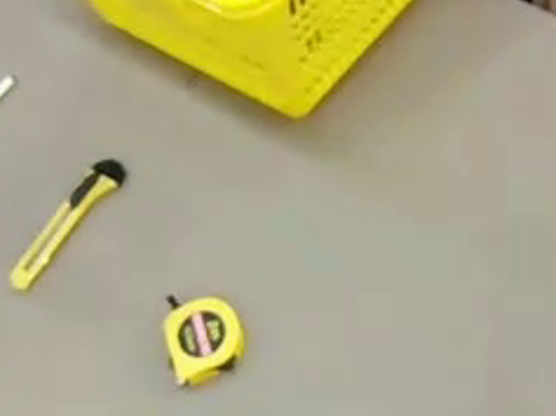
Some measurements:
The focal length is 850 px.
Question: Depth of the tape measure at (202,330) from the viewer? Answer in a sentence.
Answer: From where the picture was taken, the tape measure at (202,330) is about 64.8 cm away.

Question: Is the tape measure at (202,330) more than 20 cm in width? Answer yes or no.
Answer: no

